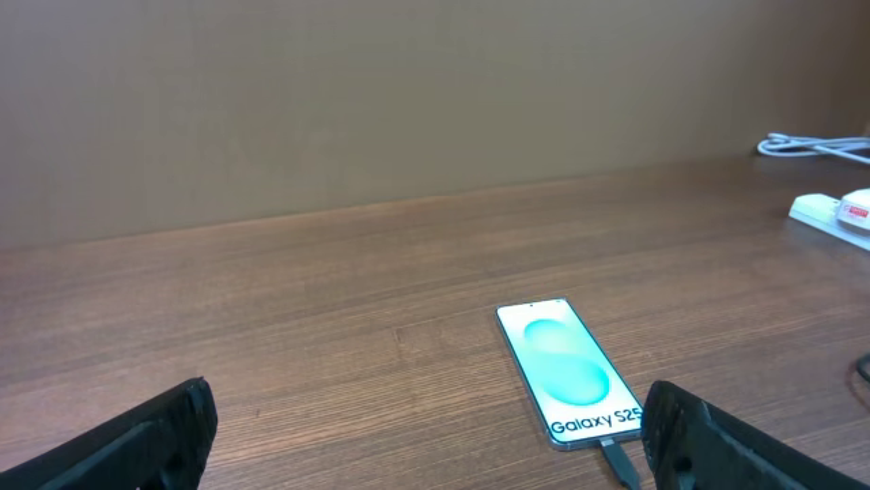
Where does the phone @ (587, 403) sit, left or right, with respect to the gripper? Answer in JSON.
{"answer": "right"}
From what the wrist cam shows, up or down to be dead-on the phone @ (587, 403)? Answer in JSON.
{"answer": "down"}
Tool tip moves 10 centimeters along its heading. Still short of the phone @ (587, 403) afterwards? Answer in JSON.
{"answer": true}
